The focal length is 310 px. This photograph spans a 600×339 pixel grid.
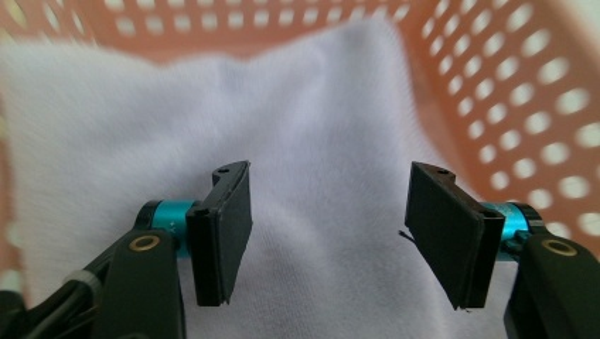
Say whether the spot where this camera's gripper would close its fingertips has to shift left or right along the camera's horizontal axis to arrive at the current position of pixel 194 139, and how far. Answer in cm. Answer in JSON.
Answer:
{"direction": "left", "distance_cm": 6.9}

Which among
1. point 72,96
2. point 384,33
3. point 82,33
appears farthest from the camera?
point 384,33

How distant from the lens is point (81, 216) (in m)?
0.146

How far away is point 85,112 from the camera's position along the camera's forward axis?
155 millimetres

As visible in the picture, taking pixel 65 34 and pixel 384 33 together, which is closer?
pixel 65 34

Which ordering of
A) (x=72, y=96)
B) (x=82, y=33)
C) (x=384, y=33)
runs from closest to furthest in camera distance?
(x=72, y=96) → (x=82, y=33) → (x=384, y=33)

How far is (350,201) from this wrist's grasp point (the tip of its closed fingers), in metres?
0.062

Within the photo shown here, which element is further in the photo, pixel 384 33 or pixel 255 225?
pixel 384 33

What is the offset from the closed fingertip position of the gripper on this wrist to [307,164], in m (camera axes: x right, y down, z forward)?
(-0.005, -0.010, 0.064)

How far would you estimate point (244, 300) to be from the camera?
0.489ft

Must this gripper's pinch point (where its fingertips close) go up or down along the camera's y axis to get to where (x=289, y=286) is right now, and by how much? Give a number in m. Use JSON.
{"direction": "down", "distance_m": 0.051}

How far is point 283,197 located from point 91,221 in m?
0.095

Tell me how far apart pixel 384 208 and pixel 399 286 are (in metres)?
0.041

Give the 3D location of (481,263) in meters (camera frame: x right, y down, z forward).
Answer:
(0.042, 0.022, 0.071)

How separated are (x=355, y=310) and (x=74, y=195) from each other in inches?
5.82

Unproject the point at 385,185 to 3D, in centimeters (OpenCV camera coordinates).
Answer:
(4.9, 0.9, 17.6)

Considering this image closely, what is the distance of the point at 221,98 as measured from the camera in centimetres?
18.5

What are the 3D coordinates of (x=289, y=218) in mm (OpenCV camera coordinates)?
(-6, 26, 165)

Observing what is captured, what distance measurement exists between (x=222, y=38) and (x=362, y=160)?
120mm

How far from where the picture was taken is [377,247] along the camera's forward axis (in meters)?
0.165

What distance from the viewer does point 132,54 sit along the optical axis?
0.193 meters

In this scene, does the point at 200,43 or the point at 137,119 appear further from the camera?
the point at 200,43

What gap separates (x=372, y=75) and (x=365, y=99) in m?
0.018

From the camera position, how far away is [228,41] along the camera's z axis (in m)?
0.202

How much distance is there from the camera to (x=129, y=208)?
154 millimetres

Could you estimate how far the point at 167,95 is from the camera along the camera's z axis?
176 mm

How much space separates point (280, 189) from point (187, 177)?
51 millimetres
